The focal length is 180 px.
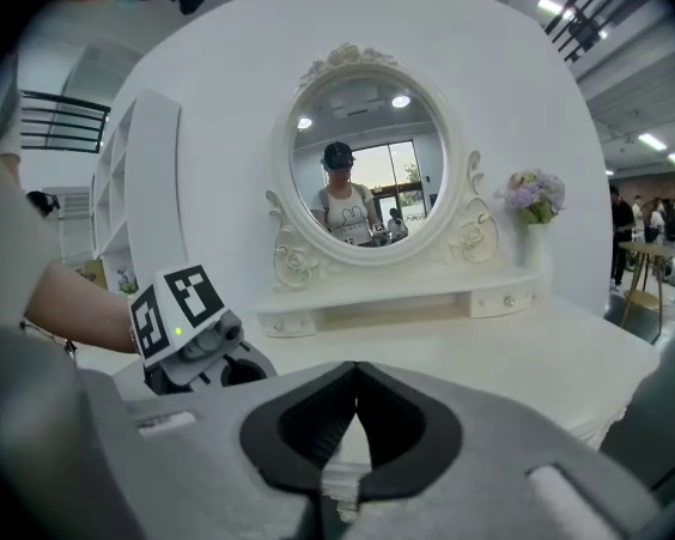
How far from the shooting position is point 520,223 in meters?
0.375

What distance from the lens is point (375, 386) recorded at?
0.078 m

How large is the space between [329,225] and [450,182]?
1.205 ft

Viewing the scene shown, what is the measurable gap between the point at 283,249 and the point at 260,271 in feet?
0.476

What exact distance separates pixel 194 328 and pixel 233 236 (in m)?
0.592

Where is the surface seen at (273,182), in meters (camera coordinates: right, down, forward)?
(-0.199, -0.265, 0.511)

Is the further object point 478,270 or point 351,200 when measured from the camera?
point 351,200

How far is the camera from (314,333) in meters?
0.462

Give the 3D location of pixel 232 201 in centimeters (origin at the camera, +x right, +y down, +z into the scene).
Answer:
(-38.7, -24.8, 60.0)

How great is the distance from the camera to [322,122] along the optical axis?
0.498 metres

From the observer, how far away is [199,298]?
147mm

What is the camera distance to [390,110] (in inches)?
16.95

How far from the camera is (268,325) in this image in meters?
0.478

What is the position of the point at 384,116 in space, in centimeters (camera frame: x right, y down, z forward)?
(13.4, -47.4, 44.3)

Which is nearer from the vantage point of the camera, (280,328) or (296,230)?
(280,328)

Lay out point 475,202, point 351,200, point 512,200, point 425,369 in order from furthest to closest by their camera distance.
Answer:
1. point 351,200
2. point 475,202
3. point 512,200
4. point 425,369

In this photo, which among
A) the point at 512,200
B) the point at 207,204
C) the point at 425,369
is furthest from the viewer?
the point at 207,204

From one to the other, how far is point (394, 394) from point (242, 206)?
697 mm

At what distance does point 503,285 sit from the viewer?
0.973 feet

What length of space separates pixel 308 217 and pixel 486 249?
51.6 centimetres

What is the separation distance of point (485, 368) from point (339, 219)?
20.15 inches

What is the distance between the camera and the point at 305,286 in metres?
0.556

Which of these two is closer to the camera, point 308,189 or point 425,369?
point 425,369
